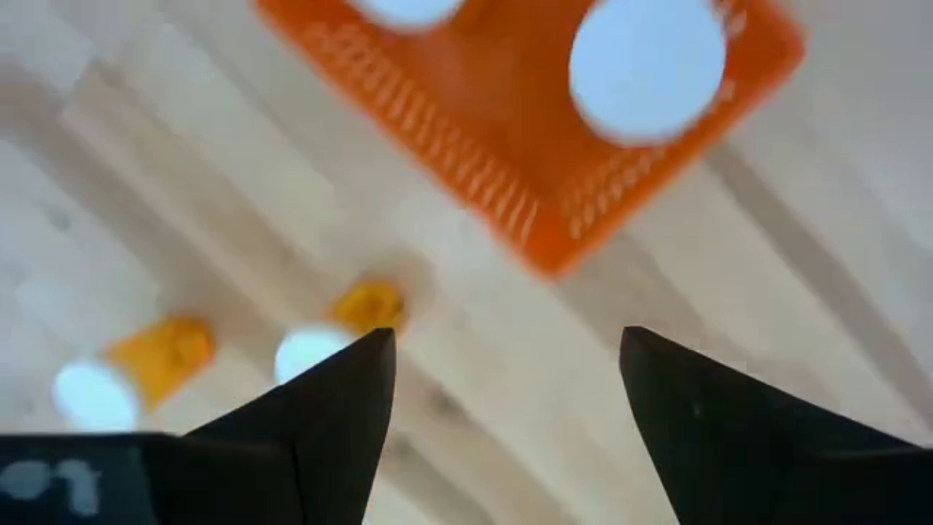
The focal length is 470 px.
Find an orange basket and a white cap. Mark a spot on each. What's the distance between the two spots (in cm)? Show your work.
Orange basket: at (461, 86), depth ≈ 21.4 cm
White cap: at (649, 44), depth ≈ 13.7 cm
Offset in the image plane ≈ 5.9 cm
Depth offset = 21.4 - 13.7 = 7.7 cm
Distance = √(offset in the image plane² + depth offset²) = √(5.9² + 7.7²) = 9.7 cm
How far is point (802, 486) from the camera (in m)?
0.055
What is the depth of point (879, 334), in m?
0.222
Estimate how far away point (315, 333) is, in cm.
19.5
